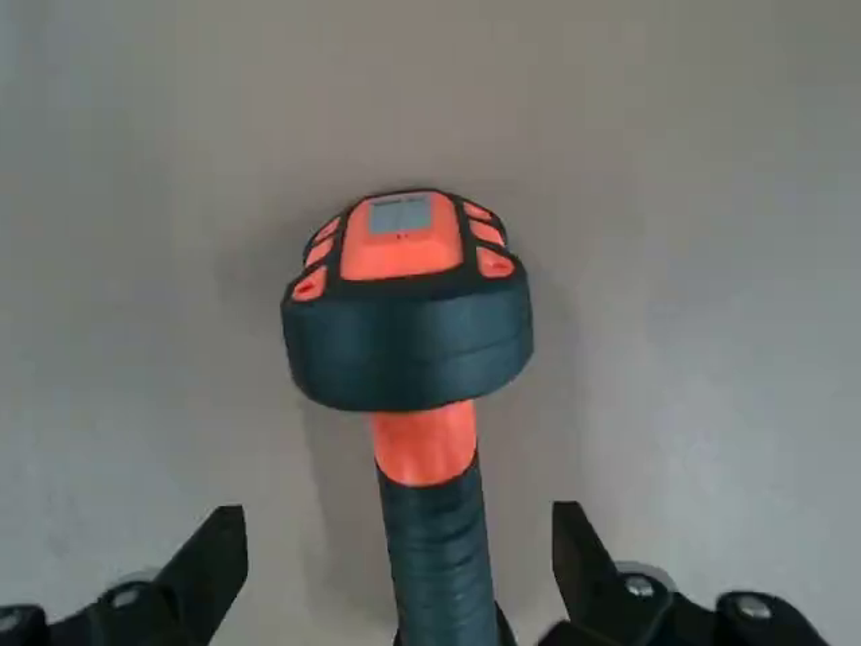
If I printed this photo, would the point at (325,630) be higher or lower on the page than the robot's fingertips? lower
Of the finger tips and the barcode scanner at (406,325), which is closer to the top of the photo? the barcode scanner at (406,325)
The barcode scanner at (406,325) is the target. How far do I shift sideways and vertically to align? right by 0.3 centimeters / up by 5.8 centimeters
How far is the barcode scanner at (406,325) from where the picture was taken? 12.5 centimeters
